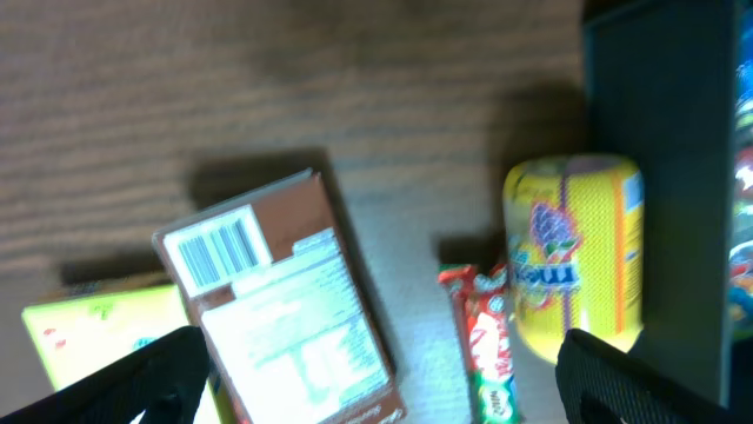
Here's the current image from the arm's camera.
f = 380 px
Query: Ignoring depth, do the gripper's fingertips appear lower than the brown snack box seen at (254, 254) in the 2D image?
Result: yes
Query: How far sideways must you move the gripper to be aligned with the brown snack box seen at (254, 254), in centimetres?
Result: 5.5 centimetres left
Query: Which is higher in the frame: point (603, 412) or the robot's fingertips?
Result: the robot's fingertips
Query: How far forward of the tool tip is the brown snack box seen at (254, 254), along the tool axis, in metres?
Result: 0.074 metres
